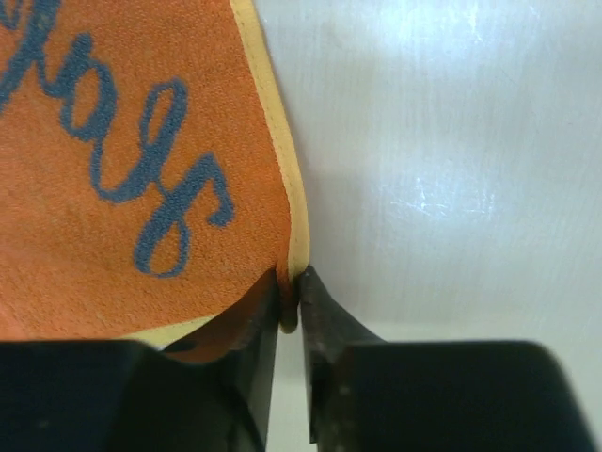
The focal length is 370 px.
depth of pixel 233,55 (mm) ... 121
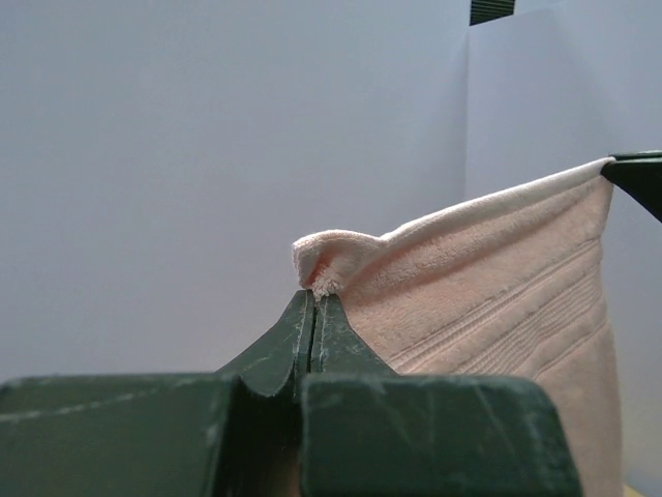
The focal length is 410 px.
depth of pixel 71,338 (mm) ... 589
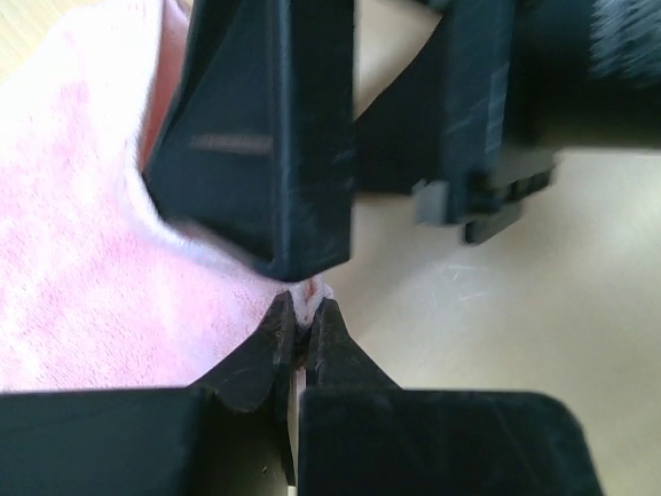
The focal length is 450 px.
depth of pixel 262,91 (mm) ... 87
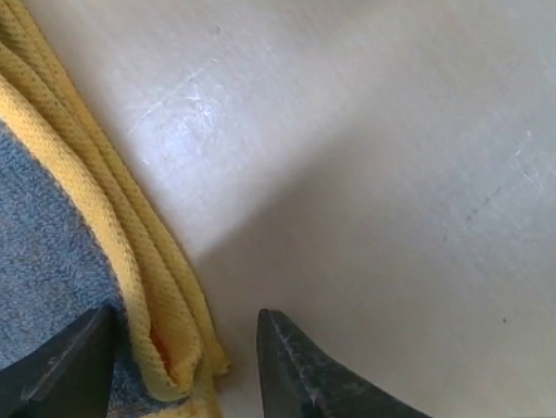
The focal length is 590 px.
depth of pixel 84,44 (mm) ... 142
